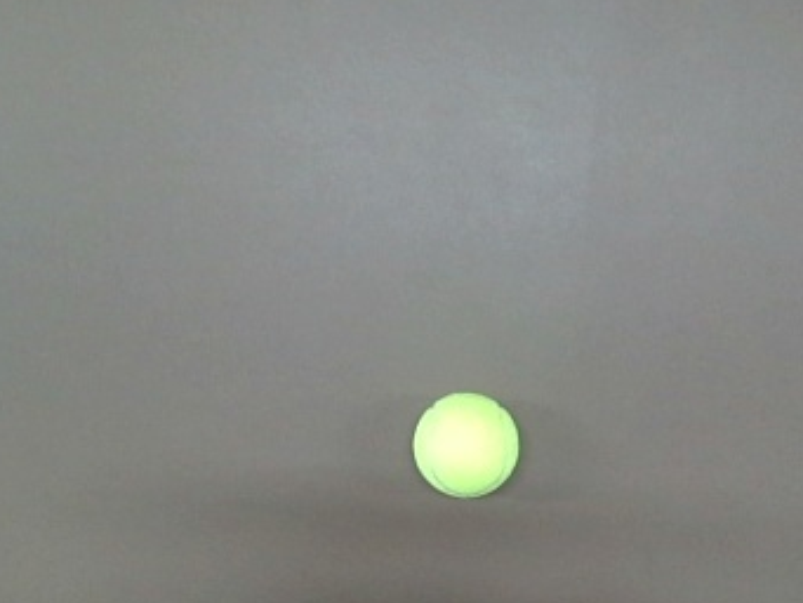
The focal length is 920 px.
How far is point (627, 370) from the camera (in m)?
0.605
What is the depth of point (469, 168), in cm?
59.6
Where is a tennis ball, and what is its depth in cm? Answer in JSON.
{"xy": [465, 448], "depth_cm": 55.8}
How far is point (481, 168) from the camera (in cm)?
59.5
